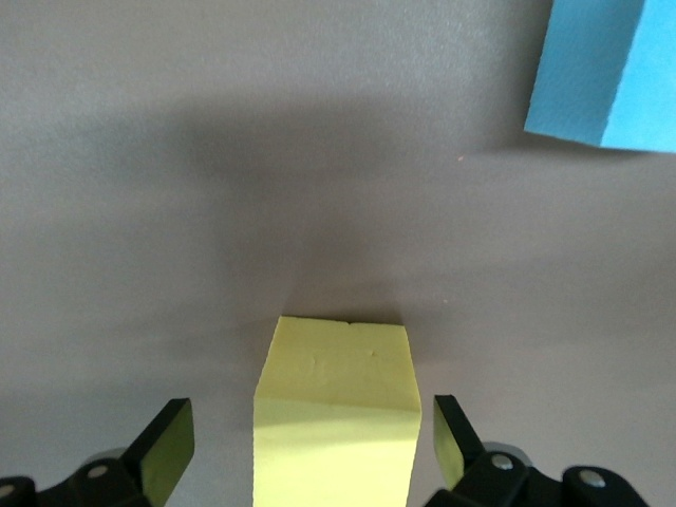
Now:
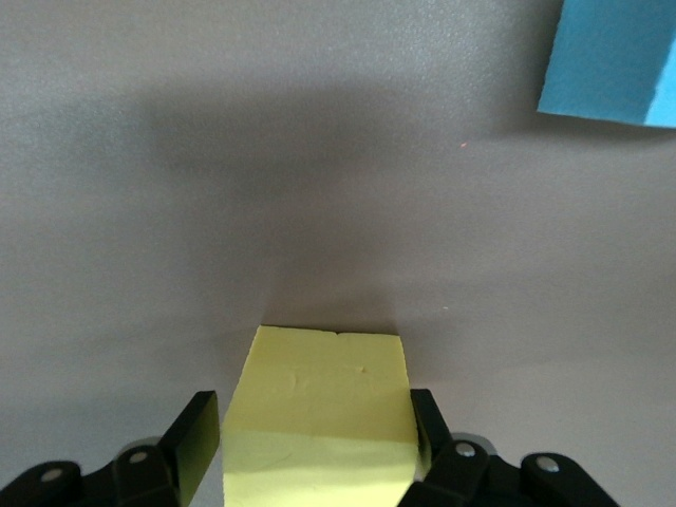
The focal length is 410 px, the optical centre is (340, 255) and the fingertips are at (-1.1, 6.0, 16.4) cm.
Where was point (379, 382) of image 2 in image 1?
[387, 364]
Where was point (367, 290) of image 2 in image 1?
[375, 285]
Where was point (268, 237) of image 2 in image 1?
[290, 237]
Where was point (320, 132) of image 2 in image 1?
[337, 147]
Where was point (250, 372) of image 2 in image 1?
[275, 354]
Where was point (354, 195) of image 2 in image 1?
[365, 201]
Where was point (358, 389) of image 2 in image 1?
[369, 369]
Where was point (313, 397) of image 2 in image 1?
[330, 374]
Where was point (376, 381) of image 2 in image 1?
[384, 363]
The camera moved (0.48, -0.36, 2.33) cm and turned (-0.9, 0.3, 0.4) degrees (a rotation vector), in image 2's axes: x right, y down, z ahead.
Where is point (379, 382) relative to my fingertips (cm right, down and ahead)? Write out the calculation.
In image 1: (387, 364)
Lens distortion: small
Without the rotation = (387, 364) rotated by (0.9, -0.3, -0.4) degrees = (385, 357)
Parallax in y = 357 - 382 = -25 px
Pixels from centre = 357 - 255 = 102 px
Depth = (focal length * move down - pixels from centre * move ahead) / parallax = (410 * (-0.36) - 102 * 2.33) / (-25) = (-147.6 - 237.66) / (-25) = -385.26 / (-25) = 15.4 cm
Right of the camera = (x - centre x) * depth / focal length = (379 - 340) * 15.4 / 410 = 1.5 cm
Down from the camera = (y - centre y) * depth / focal length = (382 - 255) * 15.4 / 410 = 4.8 cm
Offset = (right, down, depth) - fingertips = (1.5, 4.8, 15.4) - (-1.1, 6.0, 16.4) = (2.6, -1.2, -1.0) cm
Would closing now pinch that exact spot? maybe
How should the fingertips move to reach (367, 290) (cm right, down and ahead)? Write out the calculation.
In image 1: (375, 285)
Lens distortion: small
Without the rotation = (375, 285) rotated by (0.9, -0.3, -0.4) degrees = (373, 278)
Parallax in y = 278 - 290 = -12 px
Pixels from centre = 278 - 255 = 23 px
Depth = (focal length * move down - pixels from centre * move ahead) / parallax = (410 * (-0.36) - 23 * 2.33) / (-12) = (-147.6 - 53.59) / (-12) = -201.19 / (-12) = 16.8 cm
Right of the camera = (x - centre x) * depth / focal length = (367 - 340) * 16.8 / 410 = 1.1 cm
Down from the camera = (y - centre y) * depth / focal length = (290 - 255) * 16.8 / 410 = 1.4 cm
Offset = (right, down, depth) - fingertips = (1.1, 1.4, 16.8) - (-1.1, 6.0, 16.4) = (2.2, -4.6, 0.4) cm
Would closing now pinch that exact spot? no
